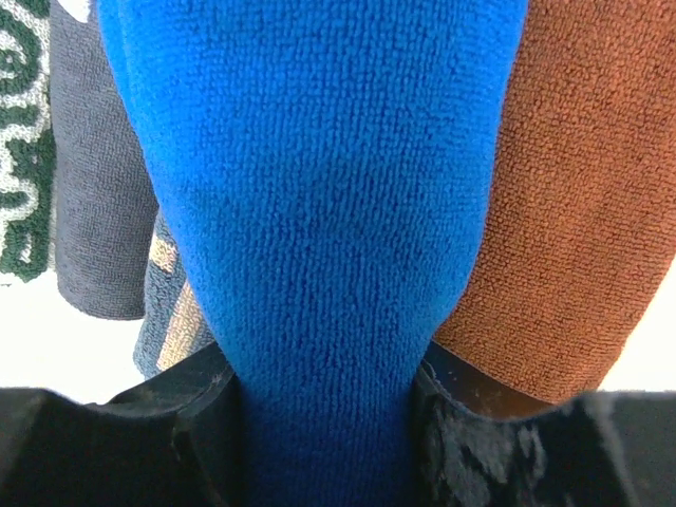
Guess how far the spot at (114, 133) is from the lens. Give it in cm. 14.1 cm, roughly.
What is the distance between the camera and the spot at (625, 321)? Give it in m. About 0.122 m from the camera.
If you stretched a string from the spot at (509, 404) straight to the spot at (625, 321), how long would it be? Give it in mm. Just about 70 mm.
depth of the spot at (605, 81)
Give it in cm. Looks like 10.0 cm.
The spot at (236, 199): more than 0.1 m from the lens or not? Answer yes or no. no
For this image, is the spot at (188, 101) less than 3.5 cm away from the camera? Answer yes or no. no
